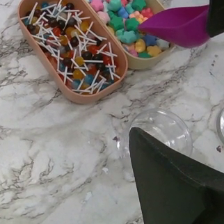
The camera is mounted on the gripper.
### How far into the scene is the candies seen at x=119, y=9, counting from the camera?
Estimated at 43.9 cm.

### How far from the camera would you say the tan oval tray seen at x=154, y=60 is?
Close to 40.8 cm.

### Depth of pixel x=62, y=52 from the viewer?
Maybe 39.3 cm.

